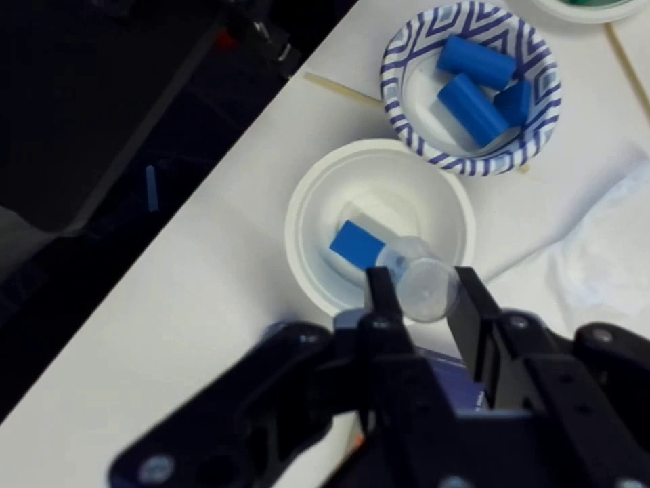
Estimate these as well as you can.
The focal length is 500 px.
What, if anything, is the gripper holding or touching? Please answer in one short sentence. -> The gripper appears to be holding a clear, rounded, cup-like object between its fingers.
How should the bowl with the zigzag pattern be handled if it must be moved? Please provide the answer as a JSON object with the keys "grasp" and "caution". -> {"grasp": "Hold the bowl gently by its rim and lift it slowly.", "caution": "Keep it level so that the pieces inside do not fall out, and avoid squeezing it out of shape."}
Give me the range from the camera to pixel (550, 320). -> 44.9 cm.
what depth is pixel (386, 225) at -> 46.4 cm.
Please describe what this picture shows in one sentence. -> A black gripper holds a translucent object over a white bowl containing a blue piece, on a white table with a patterned bowl of blue pieces, thin wooden sticks and a white cloth-like item nearby.
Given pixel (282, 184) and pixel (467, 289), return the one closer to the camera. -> Pixel (467, 289).
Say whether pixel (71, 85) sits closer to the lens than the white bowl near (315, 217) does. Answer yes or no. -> Yes.
